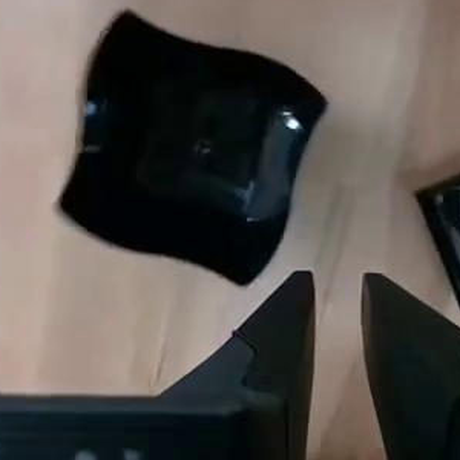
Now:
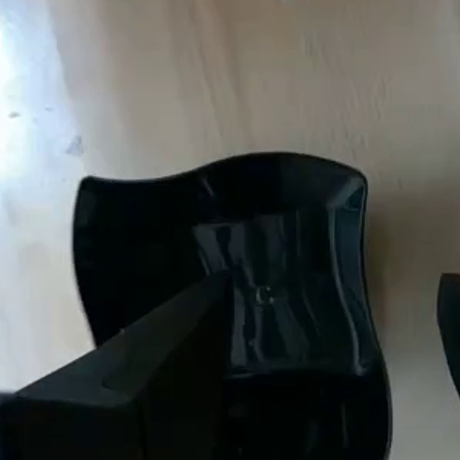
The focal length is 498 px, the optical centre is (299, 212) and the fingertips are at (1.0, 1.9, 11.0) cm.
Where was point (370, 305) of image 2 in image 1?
[293, 184]
